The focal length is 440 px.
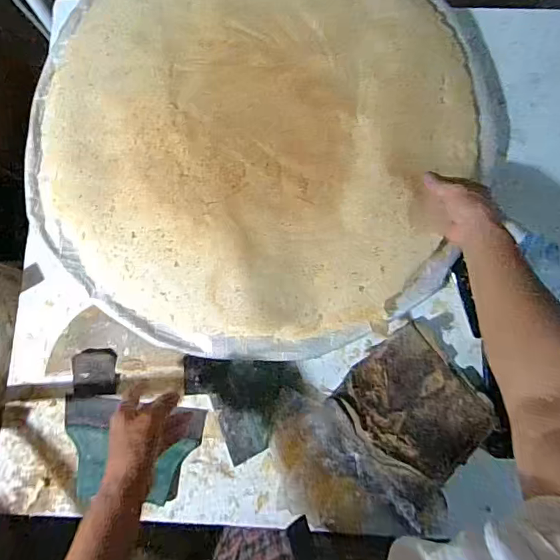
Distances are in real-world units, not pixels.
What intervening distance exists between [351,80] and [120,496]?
59.7cm

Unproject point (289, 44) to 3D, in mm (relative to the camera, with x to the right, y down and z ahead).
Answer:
(14, -359, 634)

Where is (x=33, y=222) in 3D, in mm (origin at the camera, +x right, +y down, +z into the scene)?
(-364, -85, 614)

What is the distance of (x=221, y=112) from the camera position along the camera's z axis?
2.030 feet

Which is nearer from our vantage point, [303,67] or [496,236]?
[496,236]

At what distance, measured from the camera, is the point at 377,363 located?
68.0cm

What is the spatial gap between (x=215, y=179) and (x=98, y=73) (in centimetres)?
24.2

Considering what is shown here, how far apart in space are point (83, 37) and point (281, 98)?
323 millimetres

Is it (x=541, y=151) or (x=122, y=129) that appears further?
(x=541, y=151)

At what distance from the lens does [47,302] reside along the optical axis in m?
0.645

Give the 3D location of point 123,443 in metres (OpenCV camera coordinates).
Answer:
(-0.163, 0.164, 0.471)

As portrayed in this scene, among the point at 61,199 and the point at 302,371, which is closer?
the point at 61,199

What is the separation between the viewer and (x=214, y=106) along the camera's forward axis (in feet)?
2.025

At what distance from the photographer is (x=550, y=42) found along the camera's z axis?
71.3 centimetres

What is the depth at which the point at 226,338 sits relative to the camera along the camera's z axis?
0.629 m

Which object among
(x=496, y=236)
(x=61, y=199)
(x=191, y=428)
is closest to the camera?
(x=496, y=236)

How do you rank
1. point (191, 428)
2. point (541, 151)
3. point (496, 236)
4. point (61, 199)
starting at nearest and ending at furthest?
1. point (496, 236)
2. point (61, 199)
3. point (191, 428)
4. point (541, 151)

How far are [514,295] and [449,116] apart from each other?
0.945 ft

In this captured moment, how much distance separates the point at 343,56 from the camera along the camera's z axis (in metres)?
0.640

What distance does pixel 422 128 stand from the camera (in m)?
0.641

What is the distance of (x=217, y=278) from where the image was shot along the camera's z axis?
2.001 feet

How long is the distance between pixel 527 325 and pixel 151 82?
0.559 metres

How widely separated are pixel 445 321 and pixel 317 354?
201mm
